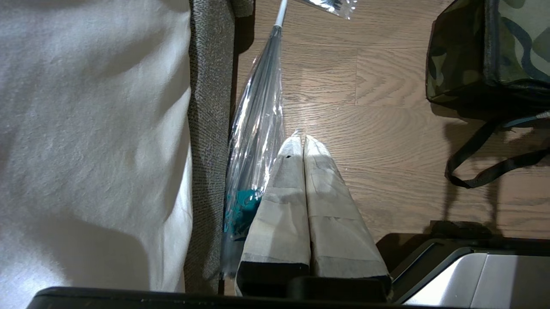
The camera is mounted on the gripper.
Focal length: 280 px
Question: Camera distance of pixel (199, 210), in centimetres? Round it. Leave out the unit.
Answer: 34

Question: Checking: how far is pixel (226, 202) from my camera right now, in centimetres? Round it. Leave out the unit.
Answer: 53

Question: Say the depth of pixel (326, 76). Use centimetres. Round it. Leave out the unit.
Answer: 63

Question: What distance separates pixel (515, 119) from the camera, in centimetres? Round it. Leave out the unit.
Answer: 55

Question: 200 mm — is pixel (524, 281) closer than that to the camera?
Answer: no

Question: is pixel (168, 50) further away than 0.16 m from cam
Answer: yes

